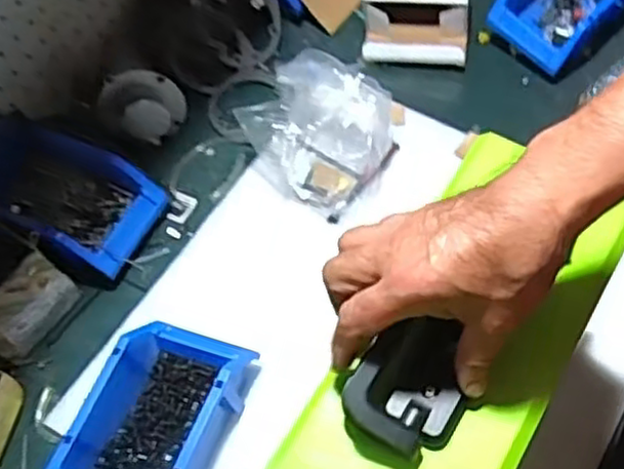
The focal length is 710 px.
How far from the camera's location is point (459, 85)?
0.94 m

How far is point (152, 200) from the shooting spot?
0.84 m

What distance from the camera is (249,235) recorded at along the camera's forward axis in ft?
2.84

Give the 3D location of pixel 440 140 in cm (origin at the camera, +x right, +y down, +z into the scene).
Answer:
(16.0, -11.1, 87.6)

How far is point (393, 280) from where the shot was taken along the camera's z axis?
1.260ft

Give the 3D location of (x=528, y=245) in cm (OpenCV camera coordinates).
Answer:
(11.2, 0.6, 35.7)

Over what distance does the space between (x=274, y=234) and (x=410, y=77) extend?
0.28 metres

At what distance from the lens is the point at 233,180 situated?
89.1cm

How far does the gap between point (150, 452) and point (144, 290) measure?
7.66 inches

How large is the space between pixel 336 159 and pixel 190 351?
0.28m

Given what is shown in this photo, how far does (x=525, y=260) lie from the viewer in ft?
1.18

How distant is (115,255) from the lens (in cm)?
81.0

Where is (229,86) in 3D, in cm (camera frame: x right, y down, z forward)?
(-9.2, -17.5, 95.9)

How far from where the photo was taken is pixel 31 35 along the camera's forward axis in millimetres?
882

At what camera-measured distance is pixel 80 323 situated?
0.82m
